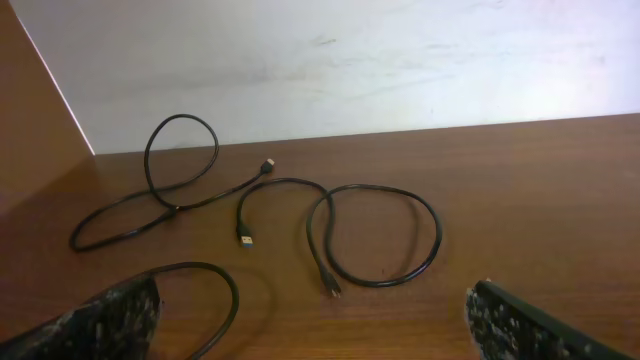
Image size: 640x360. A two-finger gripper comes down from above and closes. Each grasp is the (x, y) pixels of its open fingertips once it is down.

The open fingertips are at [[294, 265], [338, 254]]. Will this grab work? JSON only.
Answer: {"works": true}

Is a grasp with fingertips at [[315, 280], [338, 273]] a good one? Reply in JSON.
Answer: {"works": true}

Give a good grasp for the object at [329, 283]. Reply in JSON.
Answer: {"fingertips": [[302, 257], [326, 250]]}

